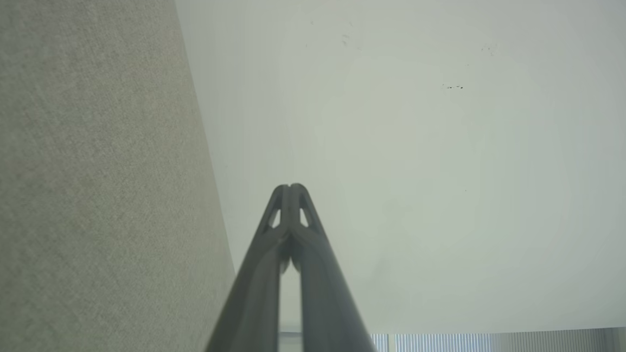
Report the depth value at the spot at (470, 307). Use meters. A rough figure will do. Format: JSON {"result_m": 1.00}
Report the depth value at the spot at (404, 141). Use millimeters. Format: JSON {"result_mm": 660}
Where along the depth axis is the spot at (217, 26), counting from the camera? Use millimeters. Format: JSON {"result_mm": 502}
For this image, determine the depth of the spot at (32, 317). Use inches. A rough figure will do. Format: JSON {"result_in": 5}
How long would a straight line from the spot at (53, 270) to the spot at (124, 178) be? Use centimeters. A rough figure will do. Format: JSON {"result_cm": 7}
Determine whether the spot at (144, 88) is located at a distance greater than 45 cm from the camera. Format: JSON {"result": false}
